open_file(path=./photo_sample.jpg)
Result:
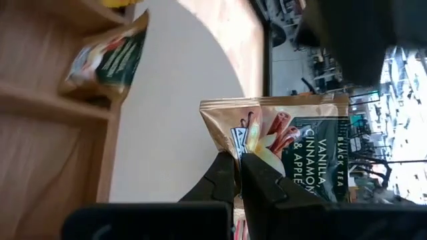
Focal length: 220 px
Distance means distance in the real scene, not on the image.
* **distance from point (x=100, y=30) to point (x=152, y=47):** 3.2 inches
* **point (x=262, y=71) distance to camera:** 22.0 inches
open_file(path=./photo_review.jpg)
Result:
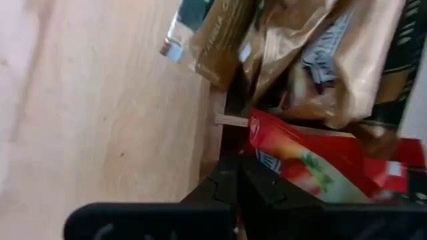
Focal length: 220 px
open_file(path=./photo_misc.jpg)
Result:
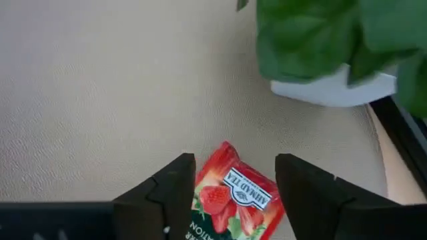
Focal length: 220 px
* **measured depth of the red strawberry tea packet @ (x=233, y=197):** 5.6 inches
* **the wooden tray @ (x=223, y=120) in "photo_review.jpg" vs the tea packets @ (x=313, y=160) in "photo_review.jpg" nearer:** the tea packets
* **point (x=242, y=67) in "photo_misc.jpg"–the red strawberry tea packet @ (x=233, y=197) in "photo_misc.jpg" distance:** 4.0 inches
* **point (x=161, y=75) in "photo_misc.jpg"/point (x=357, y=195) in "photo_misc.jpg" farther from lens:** point (x=161, y=75) in "photo_misc.jpg"
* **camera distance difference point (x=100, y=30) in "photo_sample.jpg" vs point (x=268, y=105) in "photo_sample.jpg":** 2.4 inches
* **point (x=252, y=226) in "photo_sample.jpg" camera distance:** 3.0 inches
